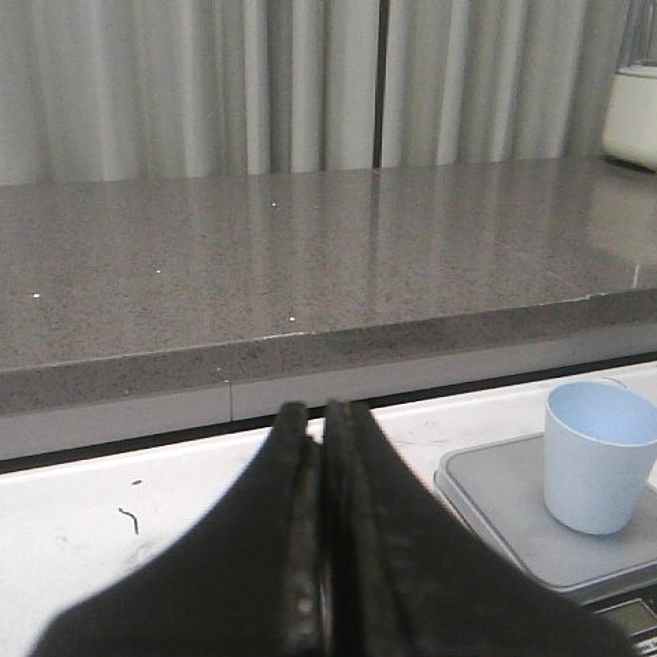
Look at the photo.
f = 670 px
Guess the length of the cup. Answer in cm. Just the number.
Answer: 10.2
